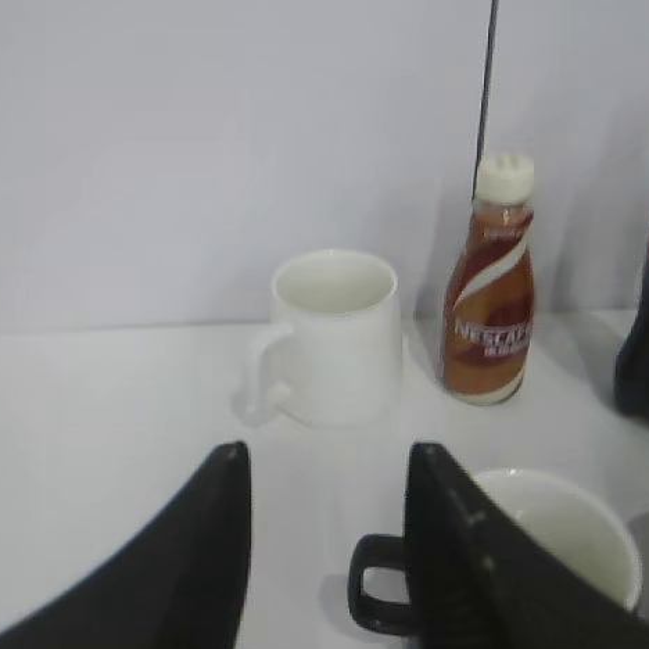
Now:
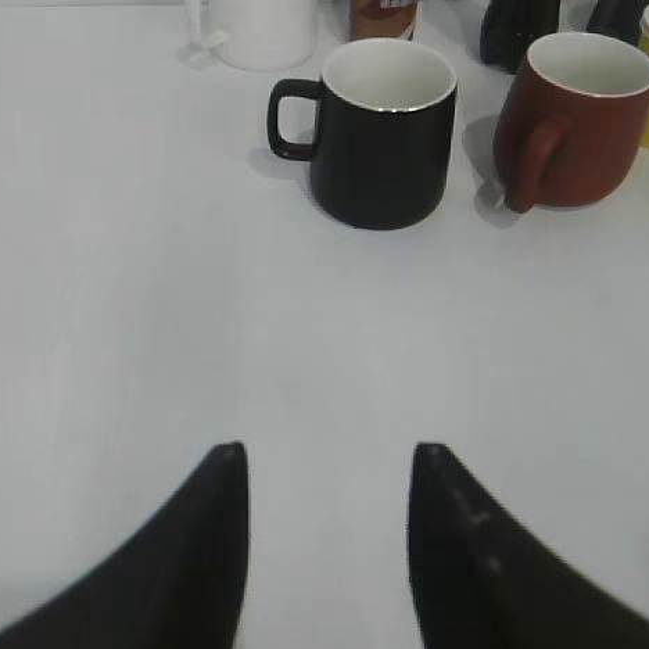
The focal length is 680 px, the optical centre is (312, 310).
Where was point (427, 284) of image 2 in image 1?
out of view
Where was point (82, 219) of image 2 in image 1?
out of view
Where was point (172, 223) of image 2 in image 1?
out of view
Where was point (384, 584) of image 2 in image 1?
out of view
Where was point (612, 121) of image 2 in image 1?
out of view
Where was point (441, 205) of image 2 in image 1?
out of view
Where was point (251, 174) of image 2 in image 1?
[322, 630]
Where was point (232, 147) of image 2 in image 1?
[295, 572]
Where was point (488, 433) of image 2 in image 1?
out of view
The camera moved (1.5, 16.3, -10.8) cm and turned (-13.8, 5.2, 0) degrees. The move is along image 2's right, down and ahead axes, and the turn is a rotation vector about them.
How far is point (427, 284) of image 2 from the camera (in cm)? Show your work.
Match in image 1: out of view, so can't triangulate
Depth ≈ 39.7 cm
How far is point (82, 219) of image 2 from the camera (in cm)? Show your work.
Match in image 1: out of view, so can't triangulate
Depth ≈ 42.8 cm
